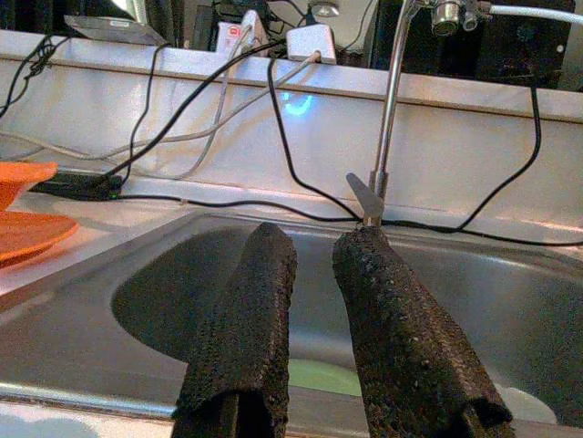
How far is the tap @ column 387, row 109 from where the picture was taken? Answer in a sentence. The tap @ column 387, row 109 lies at roughly 50.6 centimetres from the camera.
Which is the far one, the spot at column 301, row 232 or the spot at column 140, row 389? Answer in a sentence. From the camera's viewpoint, the farther of the spot at column 301, row 232 and the spot at column 140, row 389 is the spot at column 301, row 232.
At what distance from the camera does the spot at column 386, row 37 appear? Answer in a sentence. The picture puts the spot at column 386, row 37 at a depth of 62.0 centimetres.
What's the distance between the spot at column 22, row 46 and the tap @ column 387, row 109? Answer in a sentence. The Euclidean distance from the spot at column 22, row 46 to the tap @ column 387, row 109 measures 56.9 centimetres.
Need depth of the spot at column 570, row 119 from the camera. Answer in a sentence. Relative to the camera, the spot at column 570, row 119 sits at a depth of 55.0 centimetres.
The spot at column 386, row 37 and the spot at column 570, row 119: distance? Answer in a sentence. Taking depth into account, the spot at column 386, row 37 and the spot at column 570, row 119 are 31.6 centimetres apart.
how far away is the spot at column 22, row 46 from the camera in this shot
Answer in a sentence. The camera is separated from the spot at column 22, row 46 by 56.2 centimetres.
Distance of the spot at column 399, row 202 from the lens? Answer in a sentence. The picture puts the spot at column 399, row 202 at a depth of 59.2 centimetres.
